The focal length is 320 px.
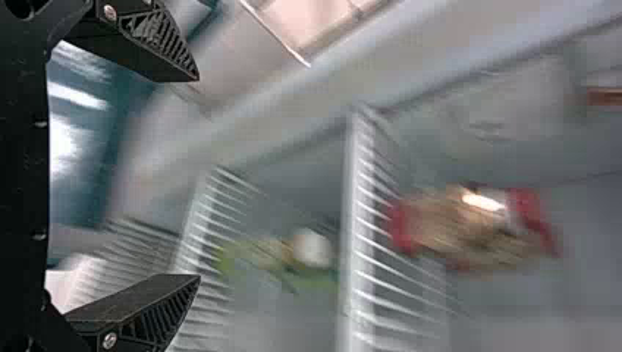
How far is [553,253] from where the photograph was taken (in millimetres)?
353

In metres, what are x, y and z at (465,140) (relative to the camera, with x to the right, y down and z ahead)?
(0.201, -0.046, 0.426)

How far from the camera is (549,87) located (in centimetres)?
33.2

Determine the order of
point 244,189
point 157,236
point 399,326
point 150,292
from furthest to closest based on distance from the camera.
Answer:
1. point 157,236
2. point 244,189
3. point 399,326
4. point 150,292

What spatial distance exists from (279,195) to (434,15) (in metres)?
0.434

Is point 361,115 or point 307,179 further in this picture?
point 307,179

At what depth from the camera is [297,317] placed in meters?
0.632

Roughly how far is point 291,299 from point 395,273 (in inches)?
14.50

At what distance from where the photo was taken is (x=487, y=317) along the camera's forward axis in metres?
0.476

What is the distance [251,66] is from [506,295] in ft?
3.933

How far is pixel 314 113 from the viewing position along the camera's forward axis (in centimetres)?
40.2

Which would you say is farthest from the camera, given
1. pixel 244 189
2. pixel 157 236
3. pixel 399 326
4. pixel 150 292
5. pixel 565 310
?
pixel 157 236

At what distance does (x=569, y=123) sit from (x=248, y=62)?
117.0 cm

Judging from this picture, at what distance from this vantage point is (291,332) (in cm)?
61.7

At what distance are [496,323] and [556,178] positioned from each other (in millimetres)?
241

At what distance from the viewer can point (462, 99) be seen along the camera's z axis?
35.7cm

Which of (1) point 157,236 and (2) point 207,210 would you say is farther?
(1) point 157,236

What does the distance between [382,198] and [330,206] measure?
30.7 centimetres

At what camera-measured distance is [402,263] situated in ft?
1.143

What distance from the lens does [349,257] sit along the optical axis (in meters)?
0.278

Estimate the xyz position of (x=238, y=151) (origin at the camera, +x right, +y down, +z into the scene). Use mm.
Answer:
(-120, -35, 495)

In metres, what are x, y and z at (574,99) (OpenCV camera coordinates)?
(0.280, -0.082, 0.342)

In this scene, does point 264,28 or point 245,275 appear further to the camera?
point 264,28
